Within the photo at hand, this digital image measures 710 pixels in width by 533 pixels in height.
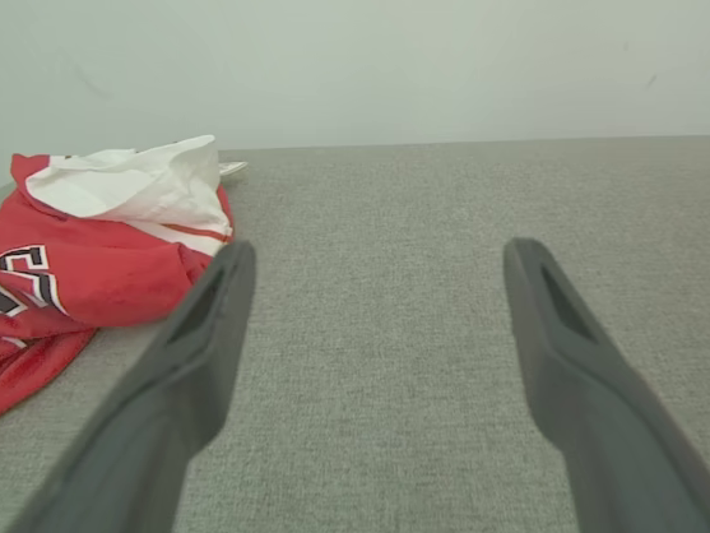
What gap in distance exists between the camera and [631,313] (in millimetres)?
288

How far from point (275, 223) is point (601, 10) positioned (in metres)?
0.429

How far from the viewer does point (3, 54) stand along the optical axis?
642 mm

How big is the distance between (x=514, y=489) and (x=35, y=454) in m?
0.191

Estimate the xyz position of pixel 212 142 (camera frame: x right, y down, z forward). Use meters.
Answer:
(-0.082, -0.073, 0.360)

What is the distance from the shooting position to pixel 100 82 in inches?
25.68

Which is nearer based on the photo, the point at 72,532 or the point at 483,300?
the point at 72,532

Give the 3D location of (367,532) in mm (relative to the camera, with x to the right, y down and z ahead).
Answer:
(5, 93, 218)

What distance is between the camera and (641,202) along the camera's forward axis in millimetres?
372

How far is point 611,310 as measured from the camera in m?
0.290

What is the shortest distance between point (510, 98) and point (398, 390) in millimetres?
469

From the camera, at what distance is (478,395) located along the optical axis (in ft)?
0.843

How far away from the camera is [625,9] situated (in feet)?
1.954

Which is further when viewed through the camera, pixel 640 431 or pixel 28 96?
pixel 28 96

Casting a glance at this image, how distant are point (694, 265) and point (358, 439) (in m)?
0.199

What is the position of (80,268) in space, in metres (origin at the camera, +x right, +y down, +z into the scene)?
(-0.125, 0.001, 0.285)

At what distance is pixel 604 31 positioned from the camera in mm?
606

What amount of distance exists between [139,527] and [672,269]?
1.014ft

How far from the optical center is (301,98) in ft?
2.142

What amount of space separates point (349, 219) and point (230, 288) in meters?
0.286

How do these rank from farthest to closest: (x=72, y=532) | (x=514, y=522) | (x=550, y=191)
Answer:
(x=550, y=191) → (x=514, y=522) → (x=72, y=532)

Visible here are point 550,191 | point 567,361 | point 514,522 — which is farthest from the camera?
point 550,191

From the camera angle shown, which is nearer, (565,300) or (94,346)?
(565,300)
